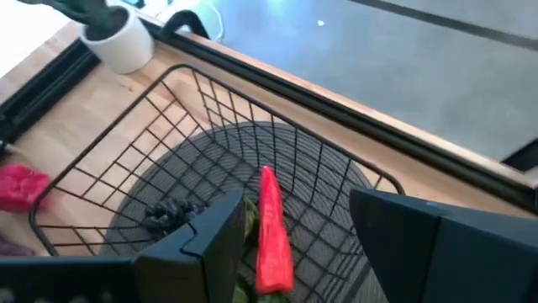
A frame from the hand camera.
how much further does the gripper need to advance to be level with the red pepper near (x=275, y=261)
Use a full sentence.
Along the tool axis, the red pepper near (x=275, y=261) sits beyond the tool tip by 13.1 cm.
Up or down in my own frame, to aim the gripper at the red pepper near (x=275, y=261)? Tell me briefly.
Shift down.
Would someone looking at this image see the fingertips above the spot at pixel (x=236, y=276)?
Yes.
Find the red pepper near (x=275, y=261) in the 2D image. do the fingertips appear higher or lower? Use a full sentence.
In the 2D image, the fingertips appear higher than the red pepper near (x=275, y=261).
